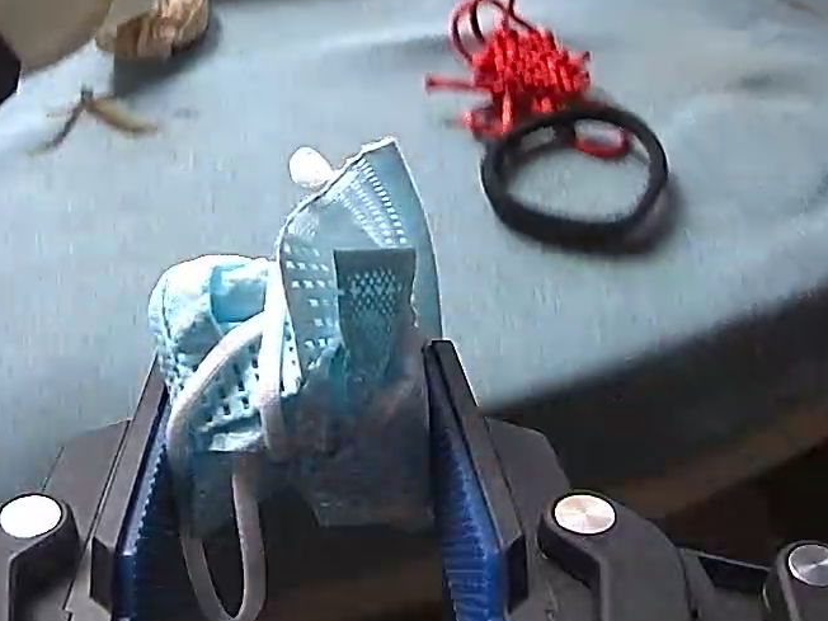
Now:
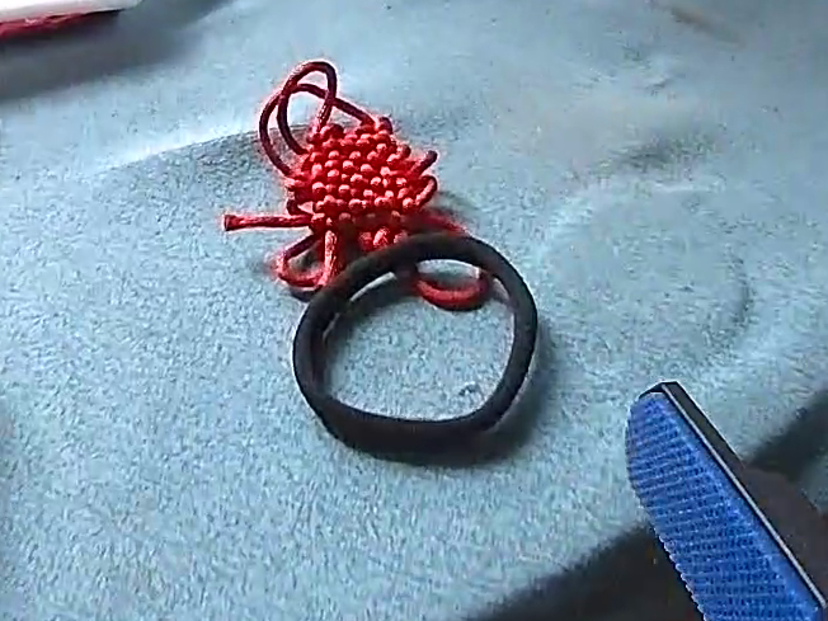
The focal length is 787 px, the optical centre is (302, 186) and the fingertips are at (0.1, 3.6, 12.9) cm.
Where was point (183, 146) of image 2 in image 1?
[384, 40]
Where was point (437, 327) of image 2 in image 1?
[588, 167]
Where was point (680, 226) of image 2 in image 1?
[777, 130]
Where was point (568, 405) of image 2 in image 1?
[689, 230]
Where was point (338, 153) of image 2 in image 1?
[515, 46]
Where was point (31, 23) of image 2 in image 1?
out of view
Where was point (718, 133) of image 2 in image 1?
[812, 77]
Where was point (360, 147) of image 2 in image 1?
[531, 45]
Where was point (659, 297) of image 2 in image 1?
[759, 172]
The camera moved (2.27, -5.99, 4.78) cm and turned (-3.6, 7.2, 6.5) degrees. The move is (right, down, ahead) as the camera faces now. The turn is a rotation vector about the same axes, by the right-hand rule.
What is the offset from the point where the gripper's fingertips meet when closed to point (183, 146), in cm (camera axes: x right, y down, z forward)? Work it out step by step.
In image 1: (384, 40)
Lens distortion: small
Corrected for the turn = (384, 40) rotated by (3.6, -7.2, -6.5) degrees = (265, -14)
Shift in y = -14 - 146 = -160 px
Pixels from centre = -14 - 186 = -200 px
Depth = (focal length * move down - pixels from centre * move ahead) / shift = (787 * (-5.99) - (-200) * 4.78) / (-160) = (-4714.13 - (-956)) / (-160) = -3758.13 / (-160) = 23.5 cm
Right of the camera = (x - centre x) * depth / focal length = (183 - 302) * 23.5 / 787 = -3.6 cm
Down from the camera = (y - centre y) * depth / focal length = (146 - 186) * 23.5 / 787 = -1.2 cm
From the fingertips = (right, down, depth) - fingertips = (-3.6, -1.2, 23.5) - (0.1, 3.6, 12.9) = (-3.7, -4.8, 10.6) cm
Between the fingers? no
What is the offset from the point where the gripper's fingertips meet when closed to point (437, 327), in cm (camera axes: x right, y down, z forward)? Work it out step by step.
In image 1: (588, 167)
Lens distortion: small
Corrected for the turn = (588, 167) rotated by (3.6, -7.2, -6.5) degrees = (475, 93)
Shift in y = 93 - 327 = -234 px
Pixels from centre = 93 - 186 = -93 px
Depth = (focal length * move down - pixels from centre * move ahead) / shift = (787 * (-5.99) - (-93) * 4.78) / (-234) = (-4714.13 - (-444.54)) / (-234) = -4269.59 / (-234) = 18.2 cm
Right of the camera = (x - centre x) * depth / focal length = (437 - 302) * 18.2 / 787 = 3.1 cm
Down from the camera = (y - centre y) * depth / focal length = (327 - 186) * 18.2 / 787 = 3.3 cm
From the fingertips = (right, down, depth) - fingertips = (3.1, 3.3, 18.2) - (0.1, 3.6, 12.9) = (3.0, -0.3, 5.3) cm
Between the fingers? no
